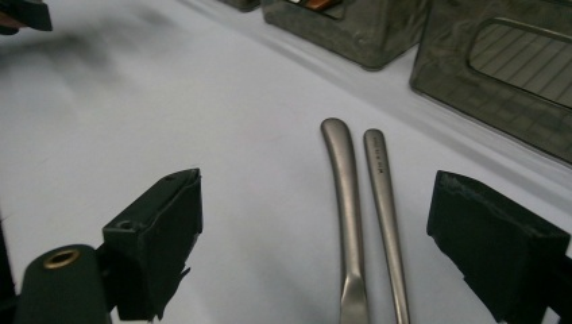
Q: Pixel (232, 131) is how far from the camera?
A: 207 mm
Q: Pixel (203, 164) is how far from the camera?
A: 191 mm
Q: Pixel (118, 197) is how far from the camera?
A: 180 mm
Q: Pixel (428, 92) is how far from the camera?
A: 203 mm
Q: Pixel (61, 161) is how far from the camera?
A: 207 mm
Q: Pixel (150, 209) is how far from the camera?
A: 68 mm
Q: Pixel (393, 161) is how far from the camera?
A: 175 mm
